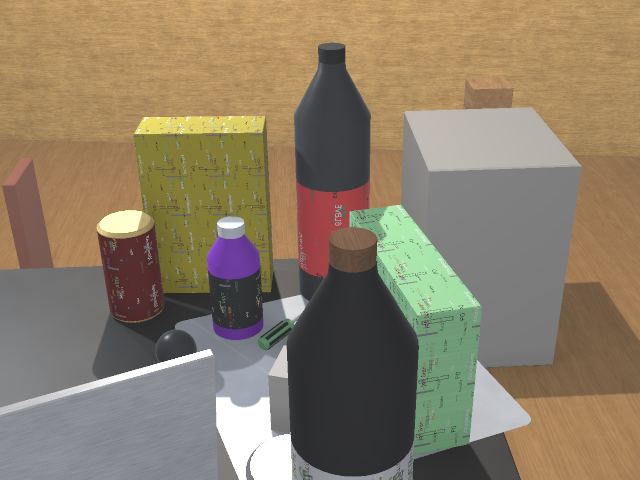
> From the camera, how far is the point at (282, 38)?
Depth: 373.6 cm.
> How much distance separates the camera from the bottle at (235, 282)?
Maybe 91.6 cm.
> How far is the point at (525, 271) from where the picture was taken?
Maybe 227.2 cm.
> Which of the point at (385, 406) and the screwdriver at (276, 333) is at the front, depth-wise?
That's the point at (385, 406).
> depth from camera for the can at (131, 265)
The depth is 94.7 cm.
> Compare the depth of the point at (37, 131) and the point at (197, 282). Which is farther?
The point at (37, 131) is farther.
